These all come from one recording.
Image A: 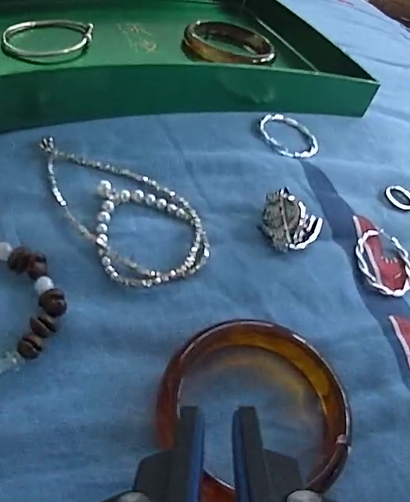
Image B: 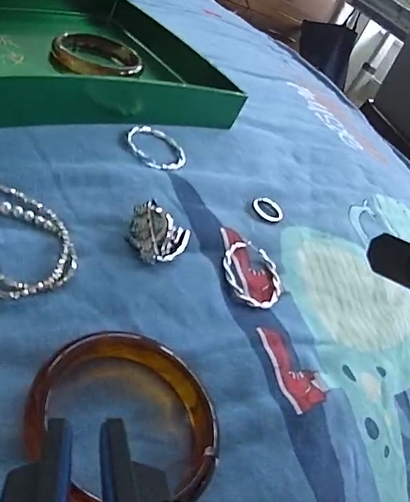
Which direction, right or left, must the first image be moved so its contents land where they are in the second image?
left
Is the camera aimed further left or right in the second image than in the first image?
right
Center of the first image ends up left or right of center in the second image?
left
